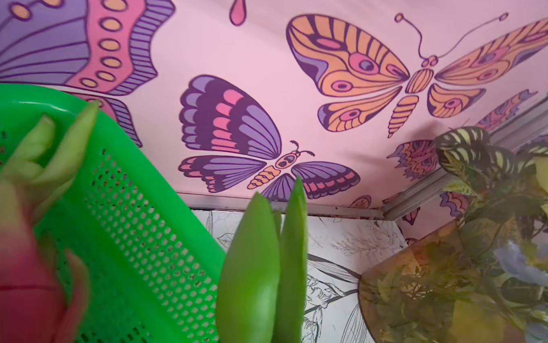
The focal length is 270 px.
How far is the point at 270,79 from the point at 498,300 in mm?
307

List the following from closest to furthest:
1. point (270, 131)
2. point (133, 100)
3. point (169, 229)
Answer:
point (169, 229), point (133, 100), point (270, 131)

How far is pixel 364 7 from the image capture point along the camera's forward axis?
268mm

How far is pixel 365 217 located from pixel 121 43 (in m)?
0.546

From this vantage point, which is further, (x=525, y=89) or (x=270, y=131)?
(x=525, y=89)

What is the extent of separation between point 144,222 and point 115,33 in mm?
138

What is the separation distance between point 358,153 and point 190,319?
1.119ft

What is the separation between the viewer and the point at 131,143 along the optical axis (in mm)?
223

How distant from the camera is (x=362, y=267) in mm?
484

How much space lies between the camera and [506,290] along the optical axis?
10.68 inches

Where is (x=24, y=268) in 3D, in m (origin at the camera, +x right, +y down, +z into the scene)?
(-0.136, 0.049, 0.132)

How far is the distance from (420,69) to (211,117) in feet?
0.842

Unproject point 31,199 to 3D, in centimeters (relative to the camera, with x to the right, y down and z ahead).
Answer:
(-16.0, 1.7, 16.2)

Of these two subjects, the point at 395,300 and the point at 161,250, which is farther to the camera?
the point at 395,300

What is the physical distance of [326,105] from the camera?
0.347m

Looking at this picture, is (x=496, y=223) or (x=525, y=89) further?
(x=525, y=89)

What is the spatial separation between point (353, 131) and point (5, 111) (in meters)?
0.379

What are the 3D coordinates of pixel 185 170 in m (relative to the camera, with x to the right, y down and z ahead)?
(-0.114, -0.001, 0.338)

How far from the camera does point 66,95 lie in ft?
0.692

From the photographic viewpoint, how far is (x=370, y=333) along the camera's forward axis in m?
0.402

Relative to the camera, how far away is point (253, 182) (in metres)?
0.414

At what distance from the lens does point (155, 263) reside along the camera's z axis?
8.77 inches

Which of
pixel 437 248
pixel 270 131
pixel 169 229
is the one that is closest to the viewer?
pixel 169 229
